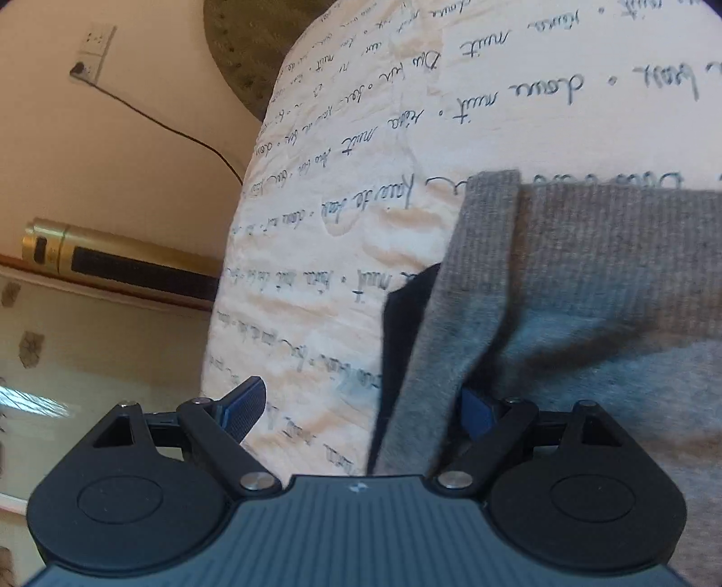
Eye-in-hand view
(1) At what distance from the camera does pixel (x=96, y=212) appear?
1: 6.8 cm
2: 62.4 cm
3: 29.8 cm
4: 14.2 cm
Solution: 2: 62.4 cm
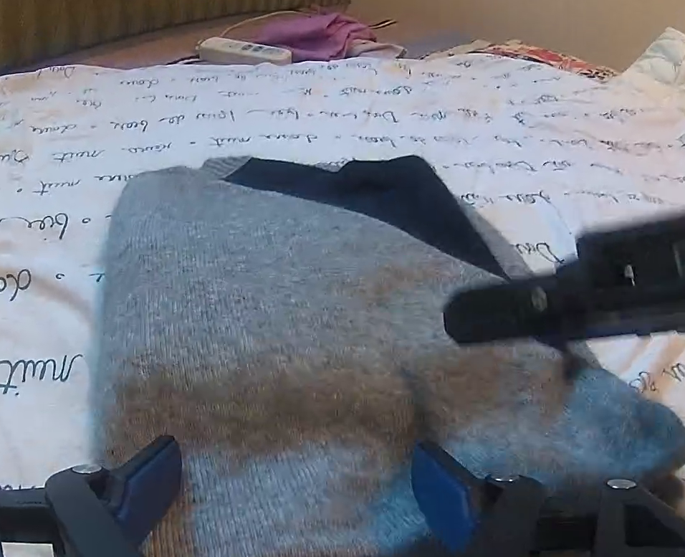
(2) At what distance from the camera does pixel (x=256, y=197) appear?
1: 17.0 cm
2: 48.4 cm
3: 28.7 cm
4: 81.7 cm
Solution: 3: 28.7 cm
